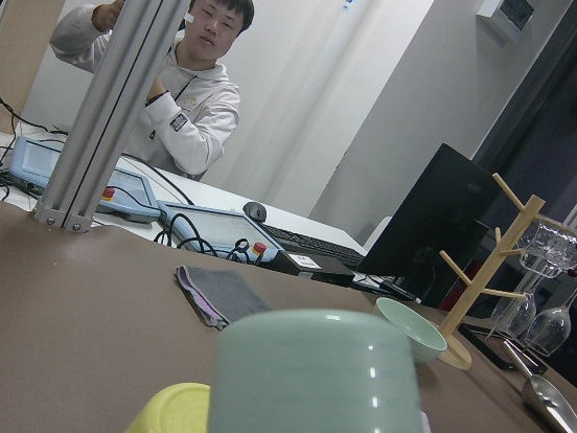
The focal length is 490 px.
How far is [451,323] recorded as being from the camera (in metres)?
0.957

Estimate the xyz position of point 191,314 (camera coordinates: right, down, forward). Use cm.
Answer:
(-12.1, 12.2, 60.6)

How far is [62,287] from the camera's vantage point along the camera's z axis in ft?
1.703

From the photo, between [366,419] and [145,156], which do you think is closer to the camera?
[366,419]

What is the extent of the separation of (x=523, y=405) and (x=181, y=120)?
106.9cm

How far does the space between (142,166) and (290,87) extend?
157.6 cm

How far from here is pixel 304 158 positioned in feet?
8.792

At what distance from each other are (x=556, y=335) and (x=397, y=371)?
3.846 ft

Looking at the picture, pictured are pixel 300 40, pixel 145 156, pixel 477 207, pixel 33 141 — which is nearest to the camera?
pixel 33 141

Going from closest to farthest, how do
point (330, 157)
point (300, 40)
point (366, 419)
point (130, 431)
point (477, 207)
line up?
point (366, 419), point (130, 431), point (477, 207), point (330, 157), point (300, 40)

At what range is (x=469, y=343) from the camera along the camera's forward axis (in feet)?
3.582

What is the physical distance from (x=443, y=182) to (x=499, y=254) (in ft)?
0.672

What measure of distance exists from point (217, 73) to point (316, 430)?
5.189ft

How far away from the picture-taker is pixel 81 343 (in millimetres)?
457

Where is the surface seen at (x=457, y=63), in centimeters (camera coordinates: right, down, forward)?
(88.6, -80.5, 256.6)

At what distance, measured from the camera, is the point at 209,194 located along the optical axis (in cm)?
146.3

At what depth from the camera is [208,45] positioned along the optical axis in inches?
58.10

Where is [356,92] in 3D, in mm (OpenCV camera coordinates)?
(354, -642, 2519)

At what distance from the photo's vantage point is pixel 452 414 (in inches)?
28.65

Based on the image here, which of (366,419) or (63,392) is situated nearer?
(366,419)

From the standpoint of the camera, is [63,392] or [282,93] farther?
[282,93]

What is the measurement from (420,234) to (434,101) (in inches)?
67.61

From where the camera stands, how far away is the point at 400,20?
2.407m
